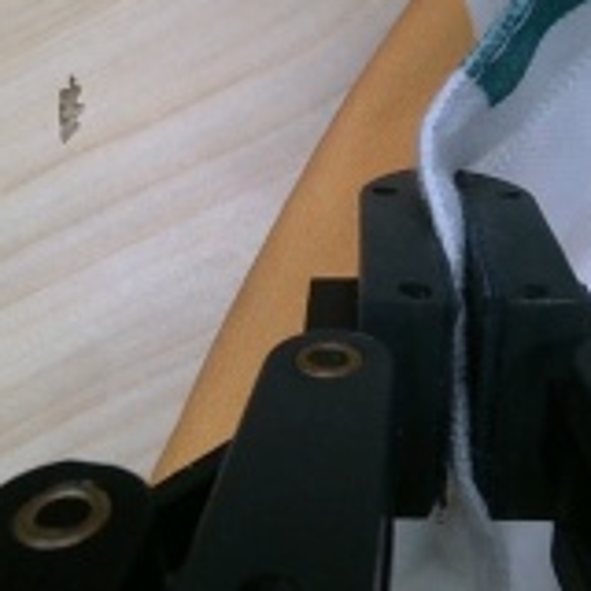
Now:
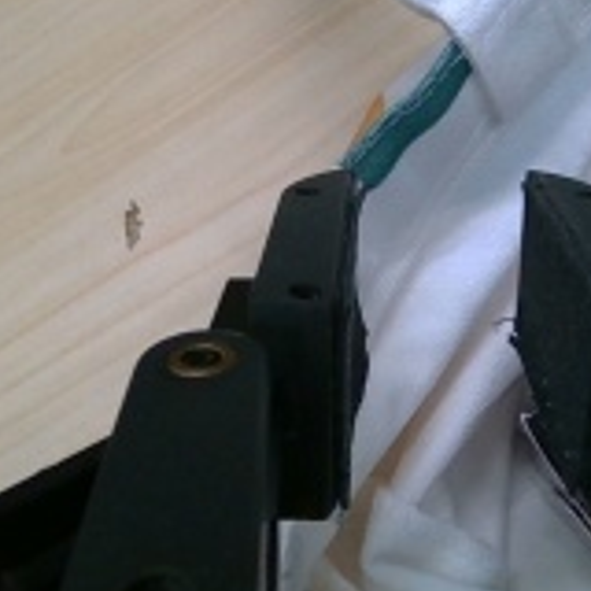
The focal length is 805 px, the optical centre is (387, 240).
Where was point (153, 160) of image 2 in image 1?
[104, 22]
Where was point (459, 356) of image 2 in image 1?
hidden
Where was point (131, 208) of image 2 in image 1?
[68, 86]
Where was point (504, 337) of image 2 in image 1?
out of view
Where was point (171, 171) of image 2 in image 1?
[128, 40]
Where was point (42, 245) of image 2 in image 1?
out of view
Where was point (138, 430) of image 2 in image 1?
on the gripper
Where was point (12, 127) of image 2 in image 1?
out of view
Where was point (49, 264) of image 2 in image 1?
out of view
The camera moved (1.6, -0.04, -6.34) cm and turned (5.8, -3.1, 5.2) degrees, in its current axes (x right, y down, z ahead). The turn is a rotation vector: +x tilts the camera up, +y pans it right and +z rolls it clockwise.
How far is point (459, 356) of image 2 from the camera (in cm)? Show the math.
Same point in image 1: hidden, so can't triangulate
Depth by eye ≈ 18.2 cm
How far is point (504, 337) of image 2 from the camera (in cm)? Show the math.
Same point in image 1: out of view, so can't triangulate
Depth by eye ≈ 18.3 cm
